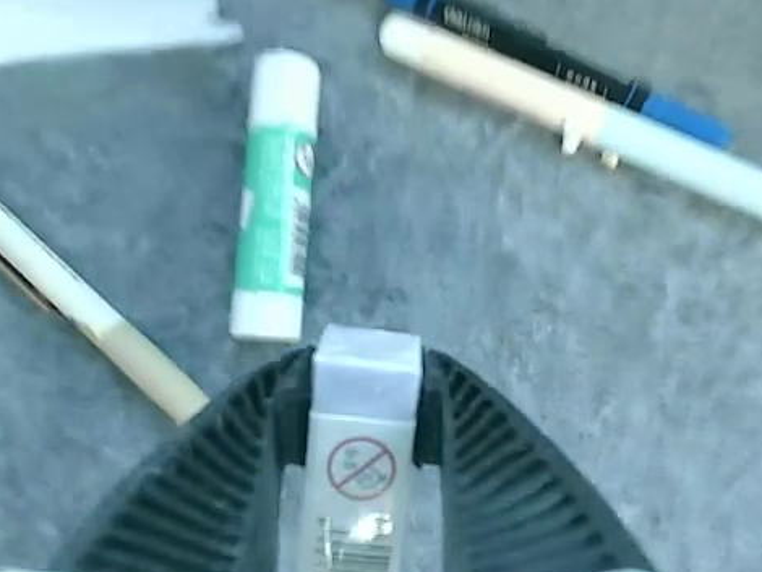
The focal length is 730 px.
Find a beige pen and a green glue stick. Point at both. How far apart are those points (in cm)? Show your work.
Beige pen: pixel (67, 298), depth ≈ 21.0 cm
Green glue stick: pixel (271, 190), depth ≈ 20.3 cm
Difference in the image plane ≈ 6.7 cm
Depth difference = 21.0 - 20.3 = 0.7 cm
Total distance = sqrt(difference in the image plane^2 + depth difference^2) = sqrt(6.7^2 + 0.7^2) = 6.7 cm
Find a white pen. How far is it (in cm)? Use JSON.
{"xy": [612, 127], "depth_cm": 21.2}
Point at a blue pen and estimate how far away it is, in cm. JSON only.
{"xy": [514, 38], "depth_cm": 21.8}
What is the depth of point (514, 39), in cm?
21.8
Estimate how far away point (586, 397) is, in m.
0.20
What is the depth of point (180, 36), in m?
0.23
